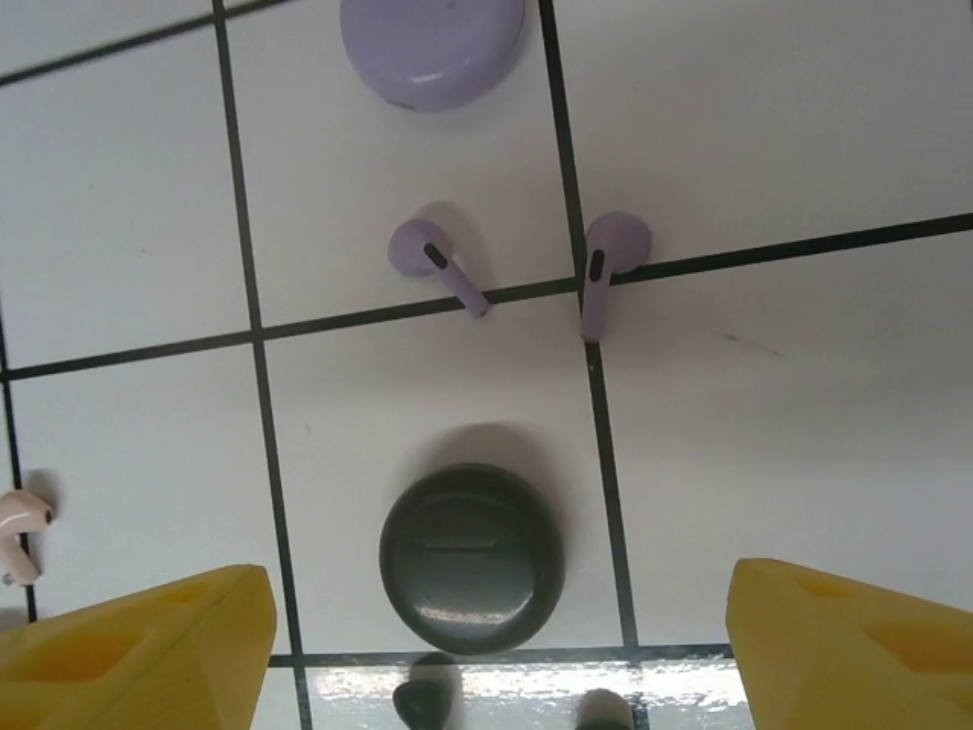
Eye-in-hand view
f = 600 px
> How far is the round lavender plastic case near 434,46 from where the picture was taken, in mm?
It's 149mm away.
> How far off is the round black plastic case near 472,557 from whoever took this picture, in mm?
I'd say 152mm.
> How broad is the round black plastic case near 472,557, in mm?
About 48mm.
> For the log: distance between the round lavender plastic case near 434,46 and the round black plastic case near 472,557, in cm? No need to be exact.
Roughly 13cm in a straight line.
